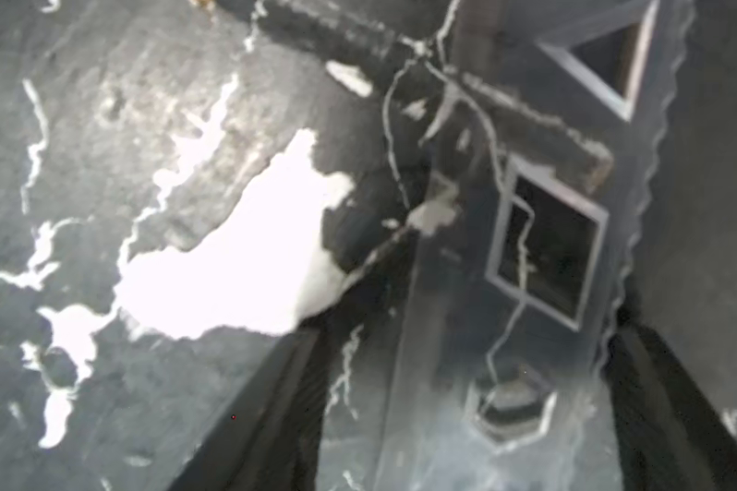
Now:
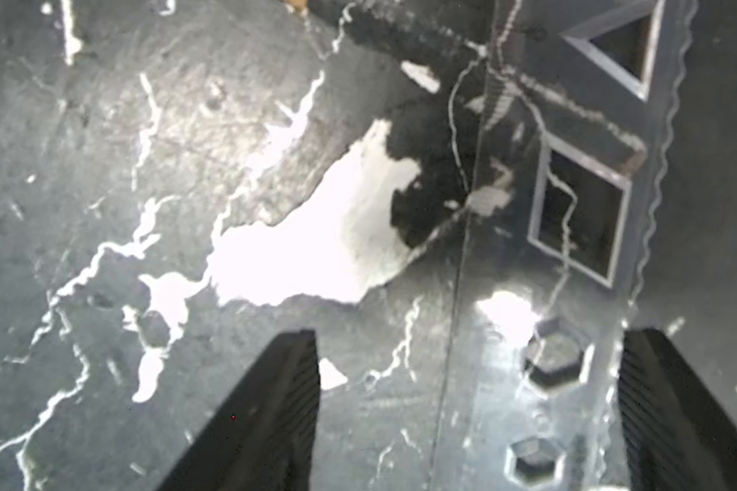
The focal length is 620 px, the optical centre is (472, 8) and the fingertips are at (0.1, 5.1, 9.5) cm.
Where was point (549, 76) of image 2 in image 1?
[502, 78]
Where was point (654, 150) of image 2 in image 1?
[633, 173]
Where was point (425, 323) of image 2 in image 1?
[365, 356]
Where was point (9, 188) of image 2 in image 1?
out of view
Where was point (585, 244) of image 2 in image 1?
[545, 264]
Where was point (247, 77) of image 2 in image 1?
[147, 82]
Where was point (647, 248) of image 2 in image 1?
[623, 287]
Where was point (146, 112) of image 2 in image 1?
[33, 124]
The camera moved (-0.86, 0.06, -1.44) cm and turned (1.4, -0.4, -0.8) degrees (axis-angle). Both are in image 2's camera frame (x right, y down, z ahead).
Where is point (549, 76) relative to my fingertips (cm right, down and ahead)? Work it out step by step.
Match in image 1: (502, 78)
Lens distortion: small
Corrected for the turn = (502, 78) rotated by (-1.4, 0.4, 0.8) degrees = (505, 94)
Parallax in x = 505 - 549 = -44 px
Pixels from centre = 505 - 472 = 33 px
Depth = (focal length * move right - pixels from centre * move ahead) / parallax = (620 * (-0.86) - 33 * (-1.44)) / (-44) = (-533.2 - (-47.52)) / (-44) = -485.68 / (-44) = 11.0 cm
Right of the camera = (x - centre x) * depth / focal length = (549 - 472) * 11.0 / 620 = 1.4 cm
Down from the camera = (y - centre y) * depth / focal length = (76 - 8) * 11.0 / 620 = 1.2 cm
Offset = (right, down, depth) - fingertips = (1.4, 1.2, 11.0) - (0.1, 5.1, 9.5) = (1.3, -3.9, 1.5) cm
Is that point where the fingertips would close? no
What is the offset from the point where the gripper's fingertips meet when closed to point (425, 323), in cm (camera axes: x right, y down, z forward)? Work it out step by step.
Match in image 1: (365, 356)
Lens distortion: small
Corrected for the turn = (365, 356) rotated by (-1.4, 0.4, 0.8) degrees = (363, 374)
Parallax in x = 363 - 425 = -62 px
Pixels from centre = 363 - 472 = -109 px
Depth = (focal length * move right - pixels from centre * move ahead) / parallax = (620 * (-0.86) - (-109) * (-1.44)) / (-62) = (-533.2 - 156.96) / (-62) = -690.16 / (-62) = 11.1 cm
Right of the camera ~ -0.8 cm
Down from the camera ~ 5.3 cm
Offset = (right, down, depth) - fingertips = (-0.8, 5.3, 11.1) - (0.1, 5.1, 9.5) = (-0.9, 0.2, 1.6) cm
Is that point where the fingertips would close? maybe
